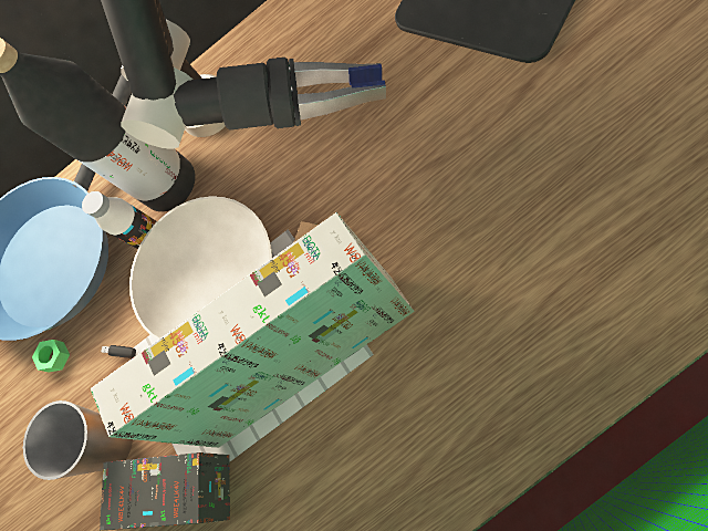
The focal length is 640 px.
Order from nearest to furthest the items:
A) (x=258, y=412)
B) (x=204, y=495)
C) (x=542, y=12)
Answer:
(x=204, y=495), (x=258, y=412), (x=542, y=12)

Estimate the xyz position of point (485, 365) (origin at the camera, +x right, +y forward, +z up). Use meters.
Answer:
(0.144, 0.706, -0.110)

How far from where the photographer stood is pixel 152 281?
84.2 centimetres

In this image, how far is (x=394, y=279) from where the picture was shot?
0.77 meters

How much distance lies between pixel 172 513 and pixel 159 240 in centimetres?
34.7

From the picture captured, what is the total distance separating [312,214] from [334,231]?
0.26 meters

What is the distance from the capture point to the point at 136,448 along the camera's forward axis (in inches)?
31.53

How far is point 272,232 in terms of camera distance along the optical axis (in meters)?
0.84

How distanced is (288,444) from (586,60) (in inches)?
23.01

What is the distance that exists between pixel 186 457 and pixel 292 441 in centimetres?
12.0

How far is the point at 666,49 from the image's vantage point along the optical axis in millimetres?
756

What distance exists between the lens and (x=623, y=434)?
52.43 inches

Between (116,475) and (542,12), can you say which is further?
(542,12)

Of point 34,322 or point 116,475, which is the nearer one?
point 116,475

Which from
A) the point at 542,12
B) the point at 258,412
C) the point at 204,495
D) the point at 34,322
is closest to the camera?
the point at 204,495

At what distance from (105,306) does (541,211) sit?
58.8 centimetres

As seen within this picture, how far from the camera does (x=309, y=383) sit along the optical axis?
754mm

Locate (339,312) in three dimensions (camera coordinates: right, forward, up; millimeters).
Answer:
(-15, 632, -46)

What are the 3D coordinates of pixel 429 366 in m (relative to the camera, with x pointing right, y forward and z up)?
(0.086, 0.723, -0.114)

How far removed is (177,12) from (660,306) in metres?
0.91

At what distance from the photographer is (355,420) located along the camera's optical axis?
0.73m

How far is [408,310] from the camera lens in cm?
73.4
